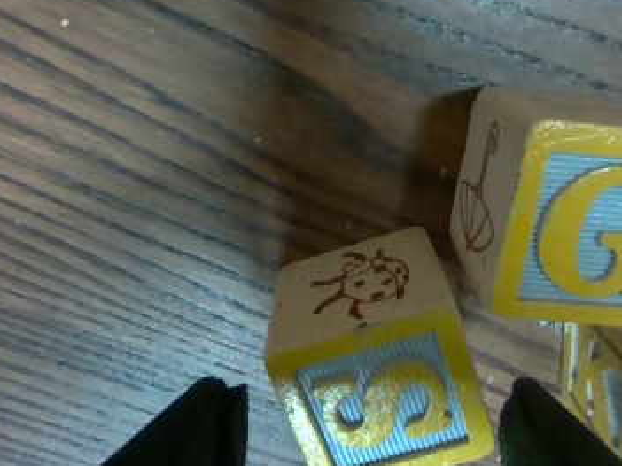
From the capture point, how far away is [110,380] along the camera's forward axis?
5.00 inches

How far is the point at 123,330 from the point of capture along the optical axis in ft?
0.402

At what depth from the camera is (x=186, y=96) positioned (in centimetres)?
10.4

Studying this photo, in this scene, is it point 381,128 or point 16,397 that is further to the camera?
point 16,397

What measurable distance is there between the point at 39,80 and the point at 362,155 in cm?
5.9

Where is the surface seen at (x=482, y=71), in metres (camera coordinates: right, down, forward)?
(0.031, -0.029, 0.100)

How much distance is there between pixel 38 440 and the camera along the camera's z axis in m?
0.133

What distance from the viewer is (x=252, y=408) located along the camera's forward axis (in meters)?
0.129

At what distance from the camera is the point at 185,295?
0.119m

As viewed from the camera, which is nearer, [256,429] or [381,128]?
[381,128]

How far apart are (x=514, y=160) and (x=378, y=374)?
0.123 ft

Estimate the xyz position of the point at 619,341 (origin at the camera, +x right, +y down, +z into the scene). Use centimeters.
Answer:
(5.1, 1.8, 9.1)

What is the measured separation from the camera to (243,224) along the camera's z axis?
112mm

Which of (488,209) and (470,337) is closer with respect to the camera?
(488,209)

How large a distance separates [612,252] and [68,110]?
9.4 cm

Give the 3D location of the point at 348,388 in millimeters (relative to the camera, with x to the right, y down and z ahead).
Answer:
(6, 24, 89)

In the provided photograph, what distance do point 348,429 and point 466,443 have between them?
1.9cm

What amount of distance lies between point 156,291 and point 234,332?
0.018 meters

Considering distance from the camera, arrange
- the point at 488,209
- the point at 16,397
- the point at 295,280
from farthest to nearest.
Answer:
1. the point at 16,397
2. the point at 295,280
3. the point at 488,209

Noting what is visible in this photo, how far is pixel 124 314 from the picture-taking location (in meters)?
0.121

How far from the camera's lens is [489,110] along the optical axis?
91mm

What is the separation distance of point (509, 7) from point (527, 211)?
0.041 meters

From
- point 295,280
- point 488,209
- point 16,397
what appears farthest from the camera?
point 16,397
